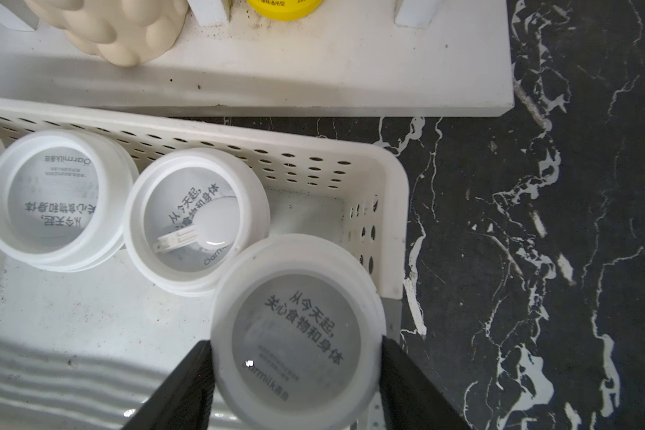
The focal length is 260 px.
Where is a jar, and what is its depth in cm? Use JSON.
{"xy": [295, 332], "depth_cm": 8.3}
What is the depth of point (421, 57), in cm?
19.7
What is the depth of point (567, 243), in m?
0.194
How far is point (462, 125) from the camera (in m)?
0.206
